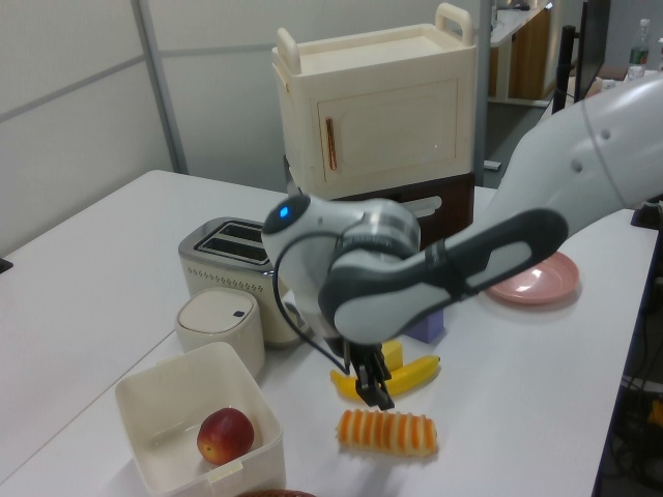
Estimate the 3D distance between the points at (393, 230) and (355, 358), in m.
0.218
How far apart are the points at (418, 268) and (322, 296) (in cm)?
10.9
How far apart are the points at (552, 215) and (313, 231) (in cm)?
25.8
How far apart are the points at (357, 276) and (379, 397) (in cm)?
26.6
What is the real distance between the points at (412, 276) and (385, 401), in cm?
30.4
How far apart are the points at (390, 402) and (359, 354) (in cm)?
11.5
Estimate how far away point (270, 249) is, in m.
0.720
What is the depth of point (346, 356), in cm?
82.6
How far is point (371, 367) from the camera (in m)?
0.842
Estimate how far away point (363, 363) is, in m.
0.833
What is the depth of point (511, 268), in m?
0.595
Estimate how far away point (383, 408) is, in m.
0.890
